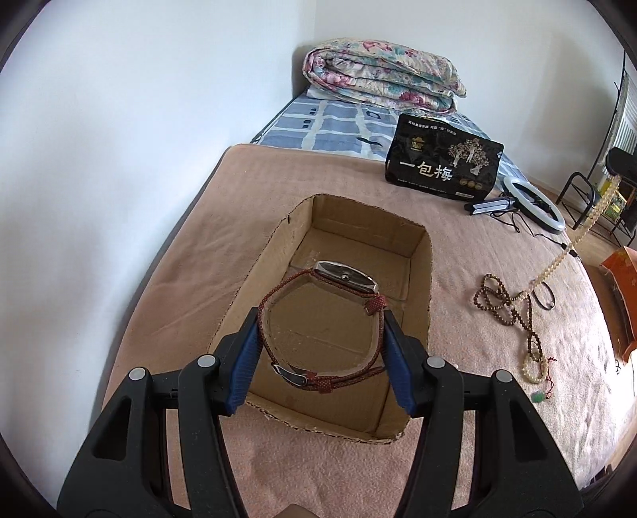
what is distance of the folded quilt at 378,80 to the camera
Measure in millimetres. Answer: About 853 millimetres
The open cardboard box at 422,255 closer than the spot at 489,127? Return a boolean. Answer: True
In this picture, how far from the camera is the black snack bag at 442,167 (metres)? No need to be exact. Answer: About 0.42 metres
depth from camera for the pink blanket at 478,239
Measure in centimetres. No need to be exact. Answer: About 39 centimetres
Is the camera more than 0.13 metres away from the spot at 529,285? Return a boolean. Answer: True
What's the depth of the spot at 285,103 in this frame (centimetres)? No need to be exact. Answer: About 86 centimetres
